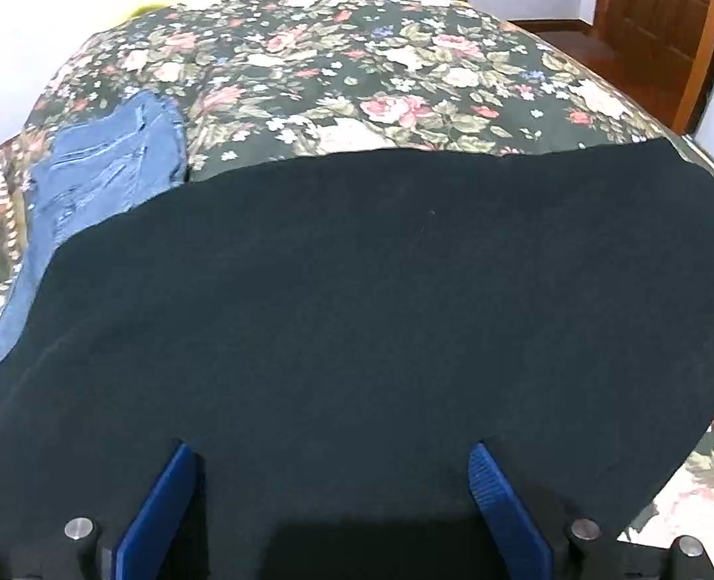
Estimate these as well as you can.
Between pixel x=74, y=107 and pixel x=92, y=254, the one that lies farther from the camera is pixel x=74, y=107.
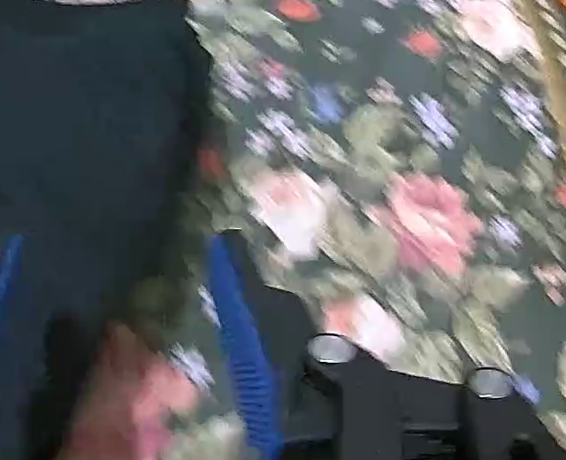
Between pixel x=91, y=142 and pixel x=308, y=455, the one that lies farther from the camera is pixel x=91, y=142.
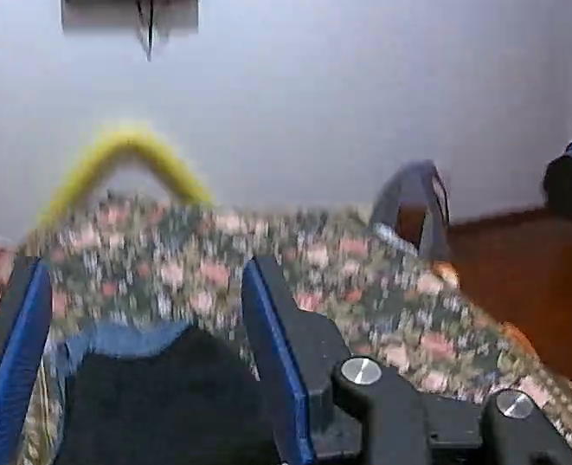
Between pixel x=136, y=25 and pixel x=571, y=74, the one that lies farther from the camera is pixel x=571, y=74.
